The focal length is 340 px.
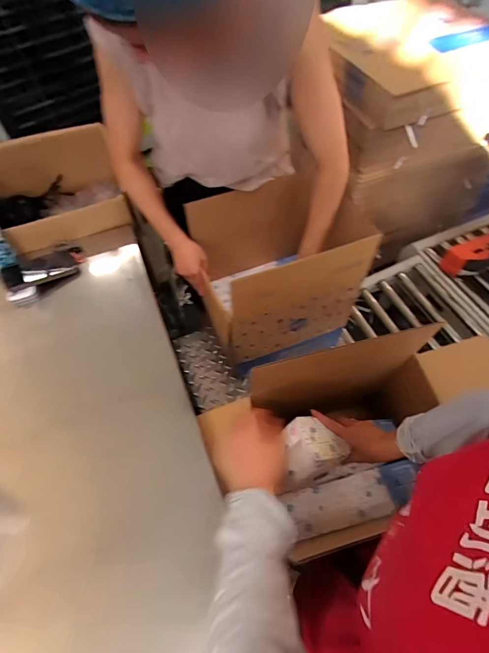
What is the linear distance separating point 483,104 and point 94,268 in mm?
1289

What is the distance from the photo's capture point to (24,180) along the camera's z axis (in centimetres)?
109.0

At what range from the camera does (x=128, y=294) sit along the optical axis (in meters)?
0.81

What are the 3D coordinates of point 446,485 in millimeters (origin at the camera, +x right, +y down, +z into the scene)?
(179, 141, 302)

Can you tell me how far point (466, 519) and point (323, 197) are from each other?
633 mm

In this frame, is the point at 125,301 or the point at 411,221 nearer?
the point at 125,301

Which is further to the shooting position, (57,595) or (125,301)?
(125,301)

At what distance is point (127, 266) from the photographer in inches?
32.51

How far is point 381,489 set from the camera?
70.2cm

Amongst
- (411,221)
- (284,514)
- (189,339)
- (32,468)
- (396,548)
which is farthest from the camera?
(411,221)

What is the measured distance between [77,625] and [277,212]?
2.973ft

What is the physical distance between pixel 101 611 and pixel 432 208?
1.63m

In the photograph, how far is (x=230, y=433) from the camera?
501 millimetres

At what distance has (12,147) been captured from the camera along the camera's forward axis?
992 mm

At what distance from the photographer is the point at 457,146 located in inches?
45.48

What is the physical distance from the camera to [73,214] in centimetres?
87.6

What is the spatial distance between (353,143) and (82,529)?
4.238 ft

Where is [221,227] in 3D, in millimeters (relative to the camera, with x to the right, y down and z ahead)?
(-59, -250, 863)

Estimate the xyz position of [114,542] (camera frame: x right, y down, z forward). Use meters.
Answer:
(-0.242, 0.403, 0.638)

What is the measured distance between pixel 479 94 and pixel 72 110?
1.41 metres

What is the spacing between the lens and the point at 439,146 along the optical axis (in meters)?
1.13

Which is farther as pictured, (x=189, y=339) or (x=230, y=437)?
(x=189, y=339)

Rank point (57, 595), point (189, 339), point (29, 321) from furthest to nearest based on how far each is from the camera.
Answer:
point (189, 339), point (29, 321), point (57, 595)
